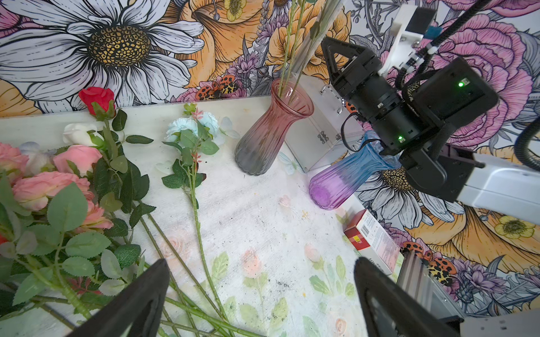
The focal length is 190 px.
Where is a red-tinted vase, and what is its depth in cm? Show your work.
Pixel: (259, 144)
Opposite edges: (249, 174), (299, 86)
Span in pixels = sqrt((299 - 249)**2 + (174 - 86)**2) = 101 px
Real span ~ 22.7 cm
Distance from the camera = focal length * real span / span in pixels = 190 * 22.7 / 101 = 42.7 cm
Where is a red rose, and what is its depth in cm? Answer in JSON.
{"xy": [90, 95], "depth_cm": 36.5}
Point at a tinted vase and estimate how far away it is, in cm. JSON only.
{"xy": [334, 184], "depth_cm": 50.3}
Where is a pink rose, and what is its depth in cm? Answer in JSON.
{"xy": [85, 156], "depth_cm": 30.7}
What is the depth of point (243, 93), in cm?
71.5
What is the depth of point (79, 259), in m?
0.225
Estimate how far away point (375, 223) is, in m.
0.560
